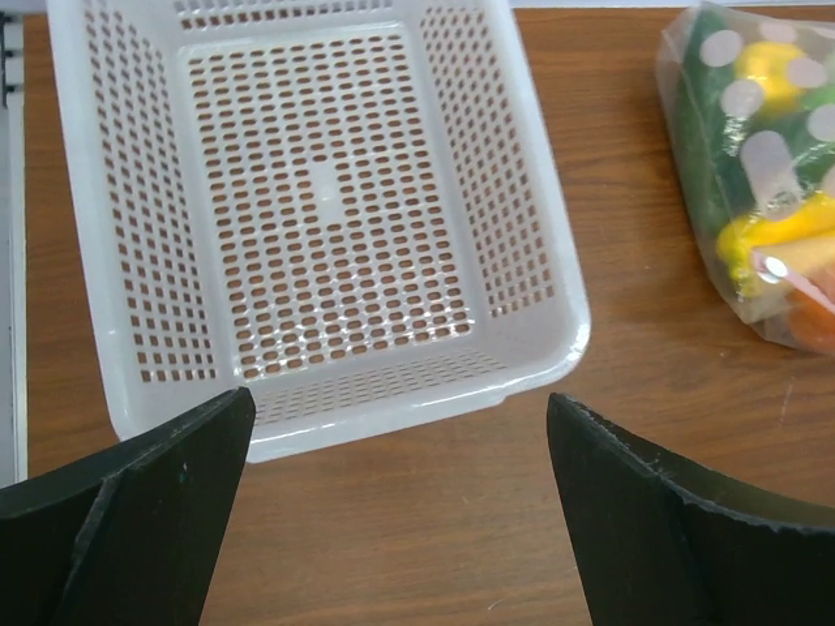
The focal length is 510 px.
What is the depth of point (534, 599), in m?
0.37
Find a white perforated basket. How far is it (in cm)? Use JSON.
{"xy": [322, 224], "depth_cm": 38.8}
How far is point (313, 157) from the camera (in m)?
0.40
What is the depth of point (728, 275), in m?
0.38
